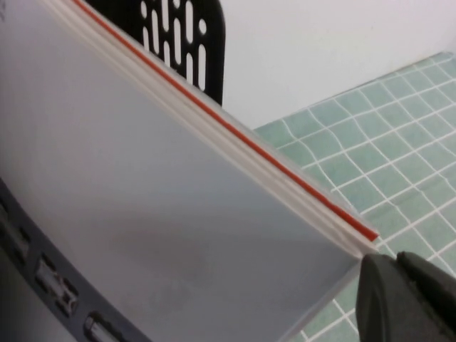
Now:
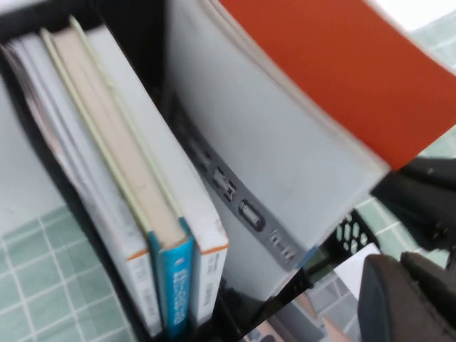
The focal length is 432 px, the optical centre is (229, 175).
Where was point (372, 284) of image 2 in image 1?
on the gripper
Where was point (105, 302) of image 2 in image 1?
out of view
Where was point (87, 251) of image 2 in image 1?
out of view
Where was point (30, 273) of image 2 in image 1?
out of view
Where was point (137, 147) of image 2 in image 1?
out of view
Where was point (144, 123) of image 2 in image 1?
out of view
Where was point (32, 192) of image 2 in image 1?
out of view
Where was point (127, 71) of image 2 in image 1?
out of view
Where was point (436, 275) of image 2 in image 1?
on the gripper
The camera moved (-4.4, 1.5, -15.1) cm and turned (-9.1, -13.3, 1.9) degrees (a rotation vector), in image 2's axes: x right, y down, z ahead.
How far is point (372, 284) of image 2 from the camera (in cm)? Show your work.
Same point in image 1: it moves with the camera, so can't triangulate
Estimated depth ~ 10.5 cm
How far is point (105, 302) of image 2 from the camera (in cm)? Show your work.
Same point in image 1: out of view, so can't triangulate
Estimated depth ~ 53.3 cm
